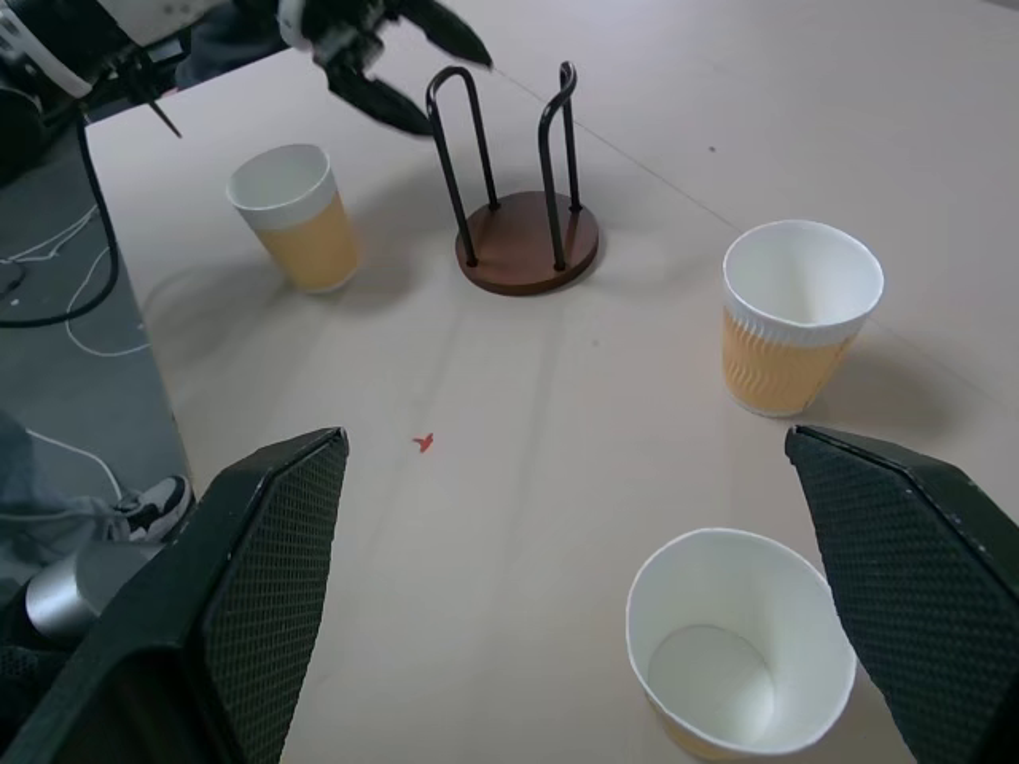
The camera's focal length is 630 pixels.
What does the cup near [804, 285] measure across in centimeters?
6.4

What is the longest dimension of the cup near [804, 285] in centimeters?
9.8

